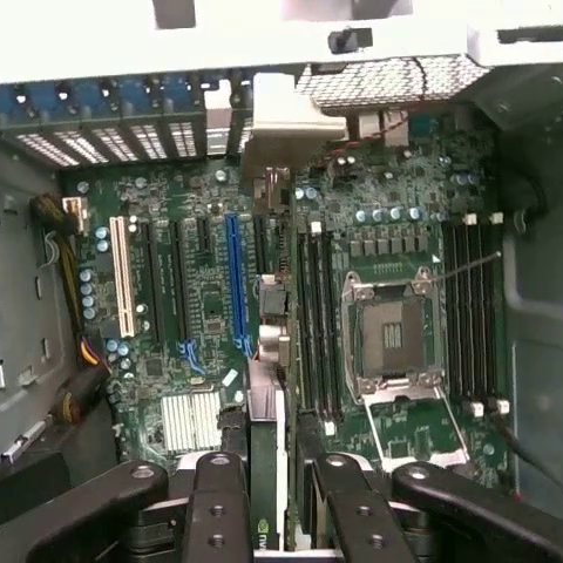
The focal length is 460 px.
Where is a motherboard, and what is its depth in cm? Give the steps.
Location: (388, 239)
Edges: (84, 320), (501, 297)
Size in the image = √((501 - 84)² + (320 - 297)²) = 418 px
Actual size ≈ 31.8 cm
Distance = focal length · actual size / size in the image = 460 · 31.8 / 418 = 35.0 cm
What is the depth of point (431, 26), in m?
0.19
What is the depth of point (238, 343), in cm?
34.1
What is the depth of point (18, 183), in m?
0.26
